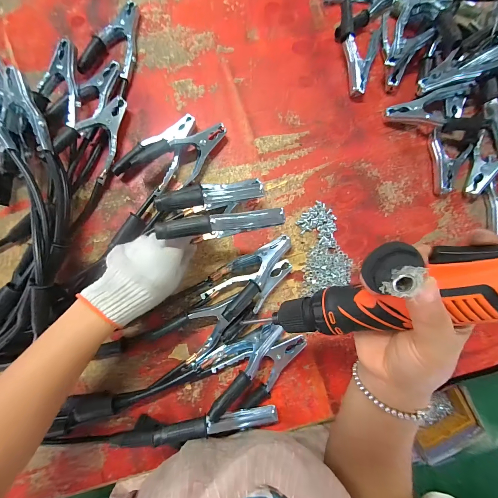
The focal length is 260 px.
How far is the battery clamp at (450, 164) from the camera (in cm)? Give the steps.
Opposite edges: (467, 145), (446, 194)
True size ~ 8.6 cm
Size in the image = sqrt((467 - 446)**2 + (194 - 145)**2) = 53 px
Distance from the camera = focal length * true size / size in the image = 260 * 8.6 / 53 = 42.2 cm
